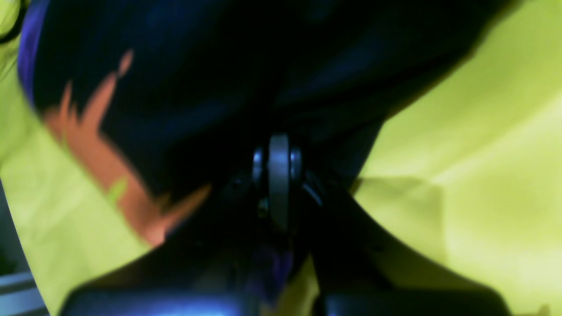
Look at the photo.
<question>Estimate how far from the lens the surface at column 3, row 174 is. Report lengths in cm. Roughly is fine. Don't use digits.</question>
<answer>Twenty centimetres</answer>
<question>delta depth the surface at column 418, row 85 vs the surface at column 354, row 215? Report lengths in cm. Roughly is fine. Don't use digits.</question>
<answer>Three centimetres</answer>
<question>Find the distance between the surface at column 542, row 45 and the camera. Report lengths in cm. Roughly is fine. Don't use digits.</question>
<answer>Ten centimetres</answer>
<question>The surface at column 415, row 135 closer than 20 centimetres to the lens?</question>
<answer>Yes</answer>
